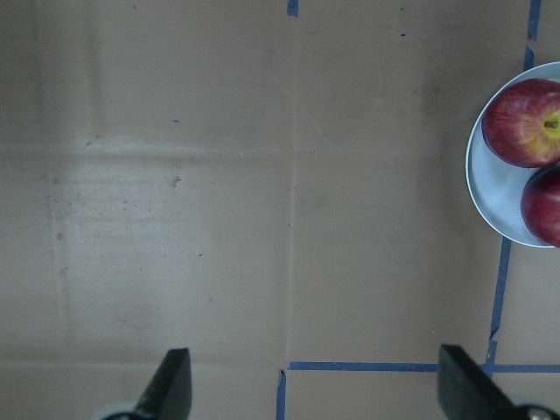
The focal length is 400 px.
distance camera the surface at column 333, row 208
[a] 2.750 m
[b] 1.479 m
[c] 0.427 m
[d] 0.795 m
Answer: [c] 0.427 m
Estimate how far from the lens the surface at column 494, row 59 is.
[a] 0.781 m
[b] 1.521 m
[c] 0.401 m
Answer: [c] 0.401 m
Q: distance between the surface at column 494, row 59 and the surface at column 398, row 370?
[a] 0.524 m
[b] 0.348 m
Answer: [b] 0.348 m
